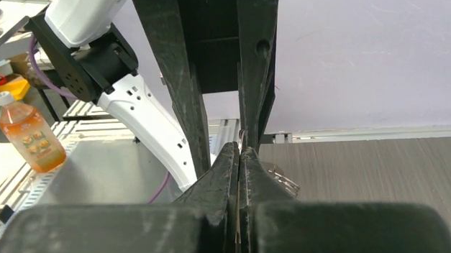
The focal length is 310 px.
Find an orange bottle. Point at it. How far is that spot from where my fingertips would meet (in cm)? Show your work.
Where the fingertips would meet: at (239, 153), depth ≈ 14.9 cm
Orange bottle: at (21, 122), depth ≈ 65.6 cm
Ahead = object depth - fingertip depth = 65.6 - 14.9 = 50.7 cm
Right of the fingertips ≈ -47.4 cm
Down from the fingertips ≈ -0.4 cm
Total distance = sqrt(ahead^2 + right^2 + down^2) = sqrt(50.7^2 + (-47.4)^2 + (-0.4)^2) = 69.4 cm
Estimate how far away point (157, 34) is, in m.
0.154
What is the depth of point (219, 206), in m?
0.078
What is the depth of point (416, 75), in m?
0.684
